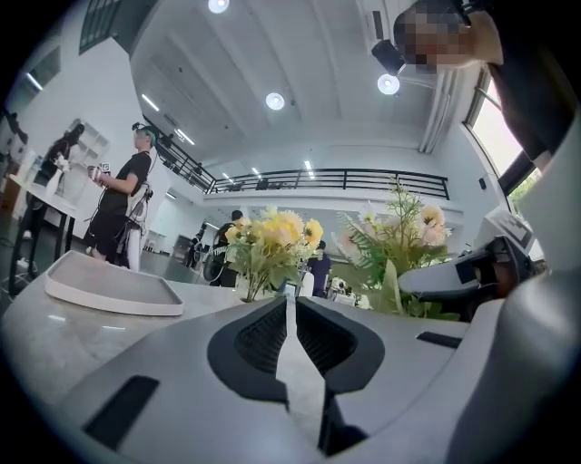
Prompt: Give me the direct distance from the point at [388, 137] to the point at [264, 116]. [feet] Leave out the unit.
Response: 14.6

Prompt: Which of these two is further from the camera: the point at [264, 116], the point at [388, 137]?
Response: point at [264, 116]

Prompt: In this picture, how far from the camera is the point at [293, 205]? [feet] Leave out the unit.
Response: 11.0

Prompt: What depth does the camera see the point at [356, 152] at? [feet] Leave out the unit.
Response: 12.9

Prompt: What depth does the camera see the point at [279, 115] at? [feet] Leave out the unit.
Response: 13.8

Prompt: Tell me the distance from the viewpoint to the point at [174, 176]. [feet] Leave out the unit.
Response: 11.7

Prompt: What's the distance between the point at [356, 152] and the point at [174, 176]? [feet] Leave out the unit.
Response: 19.9

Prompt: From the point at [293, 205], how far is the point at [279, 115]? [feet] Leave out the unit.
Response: 12.5

